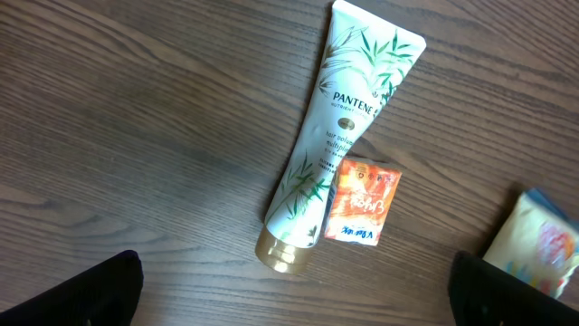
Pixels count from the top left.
[request] In which horizontal direction must the snack bag @ (534, 250) be translated to be centred in the frame?
[reply] Left
[request] Seen in this image, does the small orange sachet lie left or right of the gripper?
[reply] Right
[request] Please state how far the Pantene tube @ (373, 50) has to travel left/right, up/down and forward/back, in directions relative to the camera, to get to the snack bag @ (534, 250). I need it in centimeters.
[reply] Right 18.4 cm, down 16.9 cm, forward 7.9 cm
[request] The small orange sachet stays where it is. Does the snack bag @ (534, 250) need to move up or down in the image to get there?
[reply] Up
[request] Will moving the gripper forward by 8 cm undershoot the small orange sachet at the fingertips?
[reply] Yes
